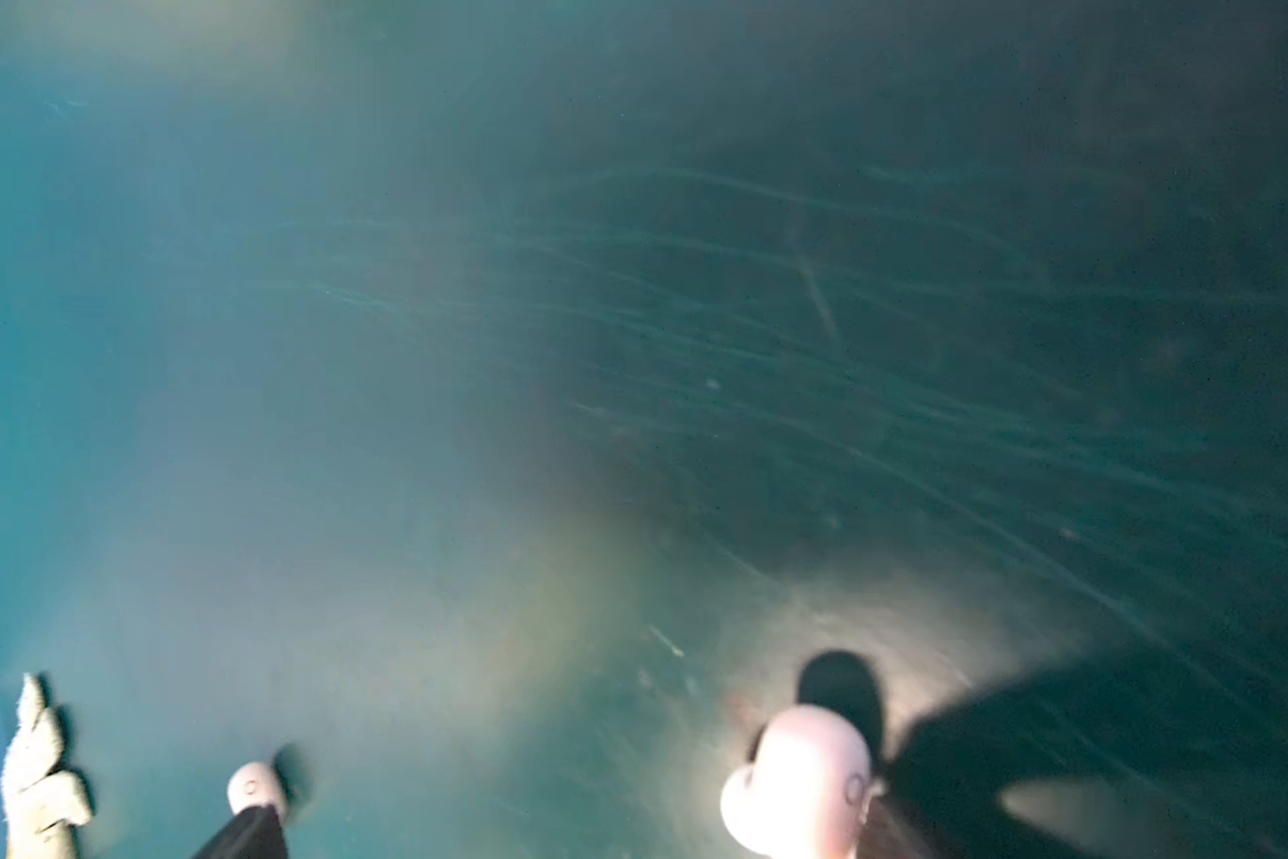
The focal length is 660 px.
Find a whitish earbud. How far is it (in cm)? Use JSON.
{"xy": [798, 790], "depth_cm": 9.6}
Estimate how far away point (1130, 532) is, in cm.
7.7
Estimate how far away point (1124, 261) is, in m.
0.074
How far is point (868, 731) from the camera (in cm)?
10.0
